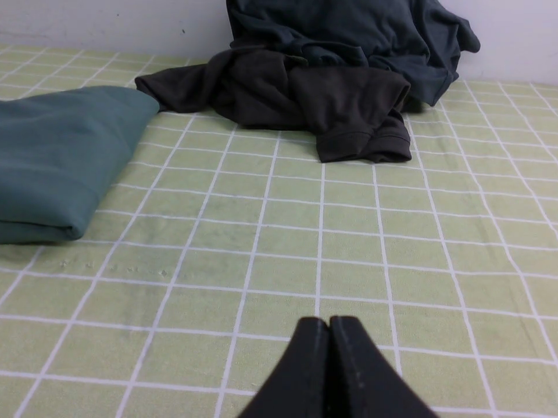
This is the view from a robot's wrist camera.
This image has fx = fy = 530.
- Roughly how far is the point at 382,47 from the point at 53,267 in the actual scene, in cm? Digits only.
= 38.6
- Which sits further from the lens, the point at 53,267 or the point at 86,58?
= point at 86,58
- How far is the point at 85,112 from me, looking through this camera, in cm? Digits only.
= 44.2
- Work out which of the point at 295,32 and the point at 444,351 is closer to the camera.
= point at 444,351
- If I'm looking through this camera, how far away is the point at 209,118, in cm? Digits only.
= 56.3
